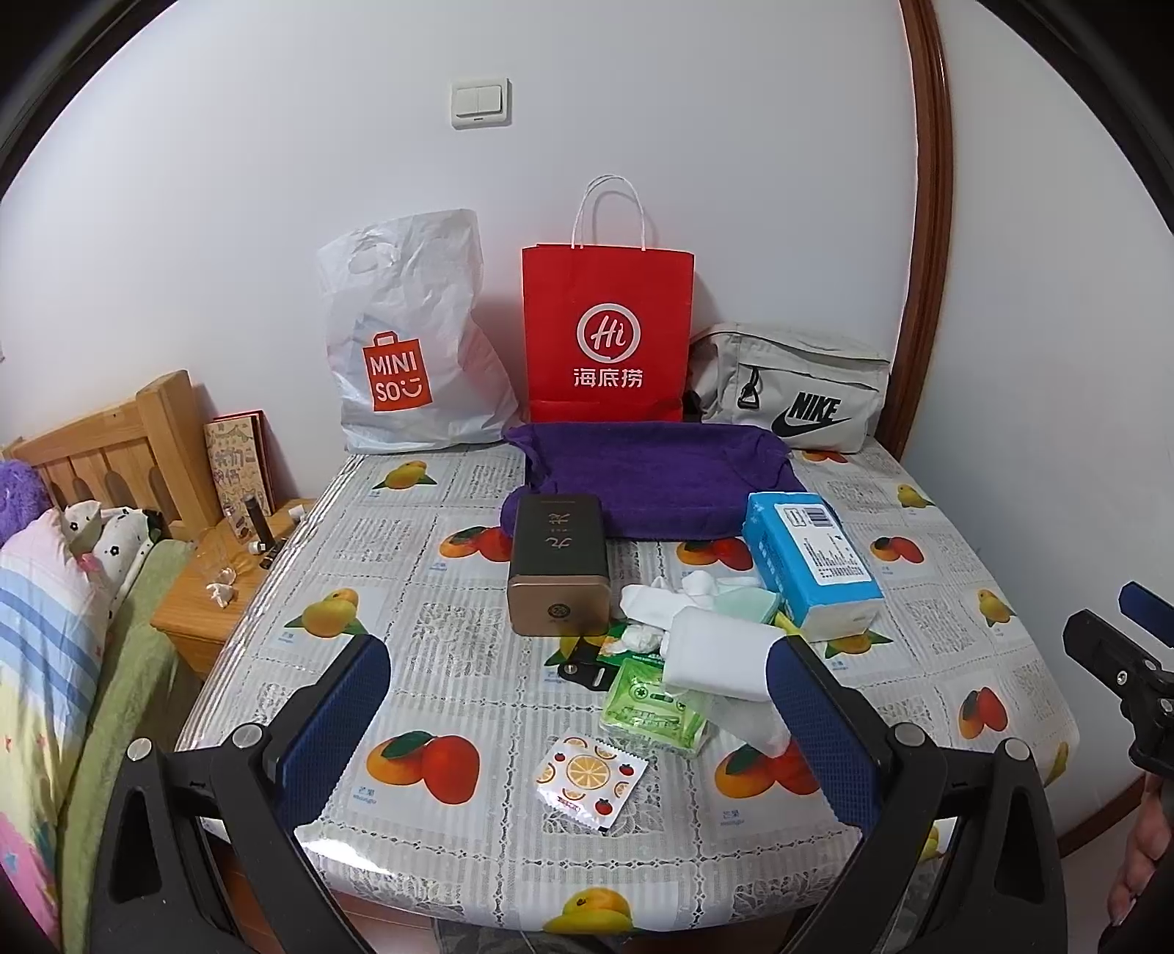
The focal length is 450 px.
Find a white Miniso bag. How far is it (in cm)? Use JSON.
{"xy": [408, 346], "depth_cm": 49.1}
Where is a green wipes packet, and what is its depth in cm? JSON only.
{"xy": [650, 705], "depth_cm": 28.8}
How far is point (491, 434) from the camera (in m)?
0.613
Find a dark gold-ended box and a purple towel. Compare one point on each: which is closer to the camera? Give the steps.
Dark gold-ended box: pixel (560, 566), depth ≈ 35.0 cm
Purple towel: pixel (654, 474), depth ≈ 57.2 cm
Depths: 35.0 < 57.2
Answer: dark gold-ended box
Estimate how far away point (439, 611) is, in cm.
38.5
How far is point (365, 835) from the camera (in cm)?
21.5
